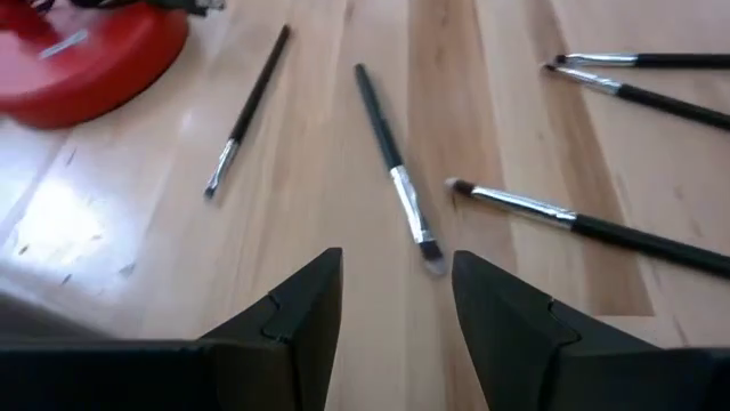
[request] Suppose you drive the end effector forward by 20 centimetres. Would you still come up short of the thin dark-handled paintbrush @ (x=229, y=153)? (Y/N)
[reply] N
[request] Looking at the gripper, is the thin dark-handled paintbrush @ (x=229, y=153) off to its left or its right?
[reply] left
